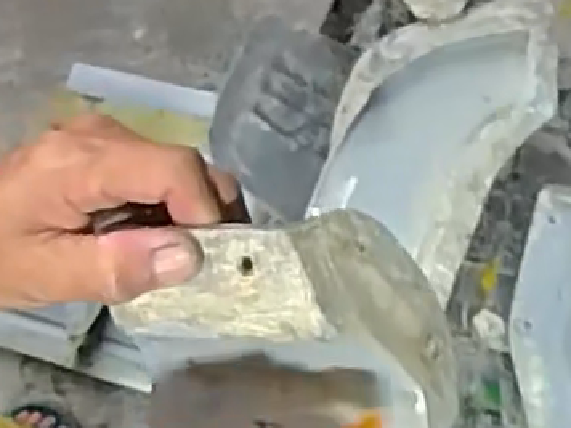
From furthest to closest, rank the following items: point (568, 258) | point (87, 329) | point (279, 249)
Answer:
point (87, 329), point (568, 258), point (279, 249)

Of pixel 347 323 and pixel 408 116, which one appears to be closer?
pixel 347 323

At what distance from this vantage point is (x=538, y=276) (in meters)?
0.759

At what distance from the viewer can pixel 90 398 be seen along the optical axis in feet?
4.866

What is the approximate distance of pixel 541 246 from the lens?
765mm

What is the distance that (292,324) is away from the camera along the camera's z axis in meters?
0.322

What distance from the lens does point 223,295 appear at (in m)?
0.326

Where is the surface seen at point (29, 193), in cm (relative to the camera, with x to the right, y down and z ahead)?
(-8.3, -0.7, 32.5)

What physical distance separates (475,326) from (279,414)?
0.424 metres

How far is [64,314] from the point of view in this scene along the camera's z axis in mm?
1469

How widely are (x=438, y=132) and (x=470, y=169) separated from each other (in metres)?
0.038

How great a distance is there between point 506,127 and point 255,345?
1.505ft

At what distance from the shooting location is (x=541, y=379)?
0.738 metres

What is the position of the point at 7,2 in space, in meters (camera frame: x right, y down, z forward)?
(-0.476, -0.363, 1.702)

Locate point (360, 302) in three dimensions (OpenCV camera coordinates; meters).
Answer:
(0.024, 0.029, 0.334)

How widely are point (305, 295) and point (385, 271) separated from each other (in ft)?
0.123

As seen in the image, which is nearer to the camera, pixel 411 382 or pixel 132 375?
pixel 411 382

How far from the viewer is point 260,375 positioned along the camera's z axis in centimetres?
35.8

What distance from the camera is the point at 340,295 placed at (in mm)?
328

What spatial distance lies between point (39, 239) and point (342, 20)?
1.117 m

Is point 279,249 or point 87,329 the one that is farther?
point 87,329

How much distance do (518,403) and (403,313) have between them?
432mm

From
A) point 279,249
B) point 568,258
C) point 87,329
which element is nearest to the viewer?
point 279,249
